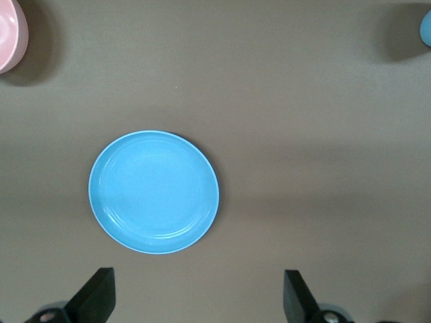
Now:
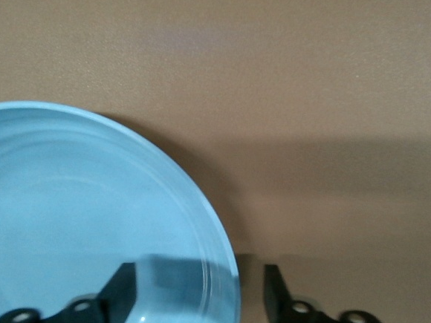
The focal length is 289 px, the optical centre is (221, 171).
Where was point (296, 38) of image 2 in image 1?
[237, 107]
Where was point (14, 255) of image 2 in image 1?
[134, 184]
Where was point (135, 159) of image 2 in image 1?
[182, 147]
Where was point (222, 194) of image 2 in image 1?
[212, 160]
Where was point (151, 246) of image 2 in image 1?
[187, 179]
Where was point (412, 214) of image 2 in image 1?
[278, 166]
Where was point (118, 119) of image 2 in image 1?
[176, 133]
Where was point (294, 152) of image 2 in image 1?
[237, 145]
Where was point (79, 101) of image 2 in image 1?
[162, 127]
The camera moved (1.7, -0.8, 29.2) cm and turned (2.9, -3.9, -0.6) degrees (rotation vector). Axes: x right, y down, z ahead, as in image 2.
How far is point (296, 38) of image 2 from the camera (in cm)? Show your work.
Same point in image 1: (237, 107)
Lens distortion: small
Corrected for the turn = (237, 107) rotated by (-2.9, 3.9, 0.6) degrees = (257, 122)
Parallax in y = 122 - 38 = 84 px
Pixels from centre = 122 - 171 = -49 px
Depth = (focal length * move down - pixels from centre * move ahead) / parallax = (289 * (-0.8) - (-49) * 29.2) / 84 = (-231.2 - (-1430.8)) / 84 = 1199.6 / 84 = 14.3 cm
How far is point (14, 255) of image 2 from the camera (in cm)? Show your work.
Same point in image 1: (134, 184)
Lens distortion: small
Corrected for the turn = (134, 184) rotated by (-2.9, 3.9, 0.6) degrees = (155, 198)
Parallax in x = 155 - 14 = 141 px
Pixels from centre = 155 - 221 = -66 px
Depth = (focal length * move right - pixels from centre * move ahead) / parallax = (289 * 1.7 - (-66) * 29.2) / 141 = (491.3 - (-1927.2)) / 141 = 2418.5 / 141 = 17.2 cm
